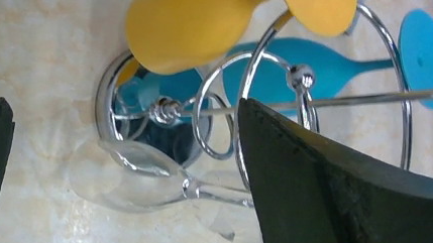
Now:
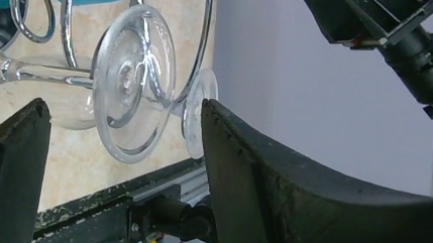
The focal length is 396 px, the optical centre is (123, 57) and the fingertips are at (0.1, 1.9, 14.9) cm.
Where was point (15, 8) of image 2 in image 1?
[197, 128]
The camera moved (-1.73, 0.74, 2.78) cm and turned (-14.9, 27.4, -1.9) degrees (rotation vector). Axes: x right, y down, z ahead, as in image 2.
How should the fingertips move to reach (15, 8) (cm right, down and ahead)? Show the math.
Match in image 1: (197, 128)
Lens distortion: small
Without the rotation = (197, 128) rotated by (14.9, -27.4, 1.9) degrees = (2, 22)
Parallax in y = 22 − 8 = 14 px
Pixels from centre = 22 − 57 = -35 px
Depth = (focal length × move down − pixels from centre × move ahead) / parallax = (396 × 0.74 − (-35) × 2.78) / 14 = (293.04 − (-97.3)) / 14 = 390.34 / 14 = 27.9 cm
Right of the camera = (x − centre x) × depth / focal length = (15 − 123) × 27.9 / 396 = -7.6 cm
Down from the camera = (y − centre y) × depth / focal length = (8 − 57) × 27.9 / 396 = -3.5 cm
Offset = (right, down, depth) − fingertips = (-7.6, -3.5, 27.9) − (0.1, 1.9, 14.9) = (-7.7, -5.4, 13.0) cm
Between the fingers? no
